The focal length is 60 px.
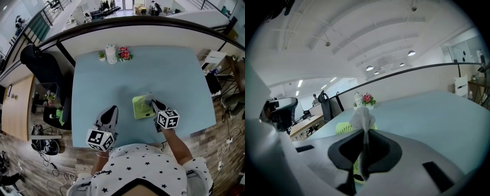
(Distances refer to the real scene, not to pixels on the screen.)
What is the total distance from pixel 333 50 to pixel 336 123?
3.815m

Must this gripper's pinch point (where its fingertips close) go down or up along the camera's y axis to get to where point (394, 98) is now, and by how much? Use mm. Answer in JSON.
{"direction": "up", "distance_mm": 63}

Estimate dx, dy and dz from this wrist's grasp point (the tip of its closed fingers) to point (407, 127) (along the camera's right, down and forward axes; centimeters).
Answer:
(17.5, 6.2, 9.0)

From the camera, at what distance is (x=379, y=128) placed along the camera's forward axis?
0.853 ft

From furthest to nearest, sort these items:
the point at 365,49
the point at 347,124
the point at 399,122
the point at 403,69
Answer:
1. the point at 403,69
2. the point at 365,49
3. the point at 399,122
4. the point at 347,124

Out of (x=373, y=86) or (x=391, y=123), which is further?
(x=373, y=86)

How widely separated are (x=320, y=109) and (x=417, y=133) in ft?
5.105

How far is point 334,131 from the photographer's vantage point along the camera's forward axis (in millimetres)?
345

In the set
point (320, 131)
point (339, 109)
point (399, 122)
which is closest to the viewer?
point (399, 122)

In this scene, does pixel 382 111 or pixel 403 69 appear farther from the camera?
pixel 403 69

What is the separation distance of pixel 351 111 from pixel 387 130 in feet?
1.673

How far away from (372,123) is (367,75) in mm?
6705

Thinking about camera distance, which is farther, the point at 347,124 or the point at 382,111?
the point at 382,111

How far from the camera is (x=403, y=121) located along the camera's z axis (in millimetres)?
234

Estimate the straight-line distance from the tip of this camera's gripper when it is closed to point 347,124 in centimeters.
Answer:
6.7

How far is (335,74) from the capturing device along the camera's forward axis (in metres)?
2.915

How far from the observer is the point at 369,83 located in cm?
61.0

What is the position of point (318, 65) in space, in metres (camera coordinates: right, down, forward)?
(-2.264, -1.591, 1.962)

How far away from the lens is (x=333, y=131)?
0.338 metres

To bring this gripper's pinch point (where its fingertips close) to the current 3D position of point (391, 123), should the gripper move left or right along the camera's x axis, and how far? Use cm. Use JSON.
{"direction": "right", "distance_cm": 12.6}

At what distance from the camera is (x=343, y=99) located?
795 mm

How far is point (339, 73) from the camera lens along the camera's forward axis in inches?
123.69

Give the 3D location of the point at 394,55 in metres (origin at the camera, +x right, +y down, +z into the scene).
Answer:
(2.484, -3.943, 4.162)

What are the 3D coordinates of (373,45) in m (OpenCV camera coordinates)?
(0.405, -3.504, 2.942)

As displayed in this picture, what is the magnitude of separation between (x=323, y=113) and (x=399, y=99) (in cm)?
115.1

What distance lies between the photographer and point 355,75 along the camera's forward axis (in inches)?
178.26

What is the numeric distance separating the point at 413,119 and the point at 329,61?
12.662 ft
